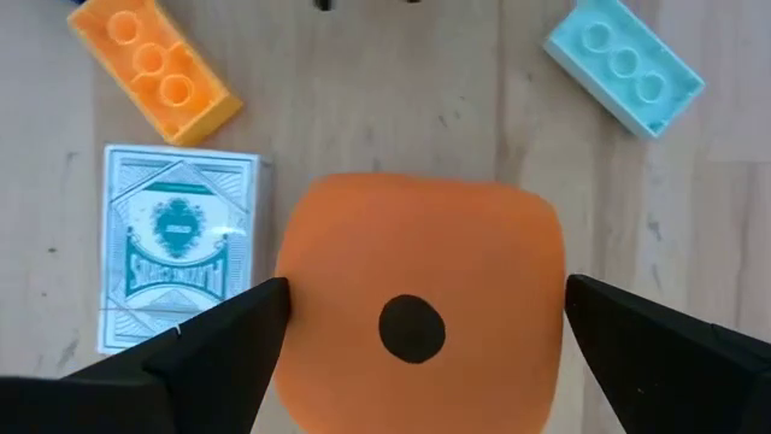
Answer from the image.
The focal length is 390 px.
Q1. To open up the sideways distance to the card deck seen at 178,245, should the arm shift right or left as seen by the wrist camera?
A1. Right

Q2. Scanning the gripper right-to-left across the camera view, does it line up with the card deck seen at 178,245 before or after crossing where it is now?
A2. After

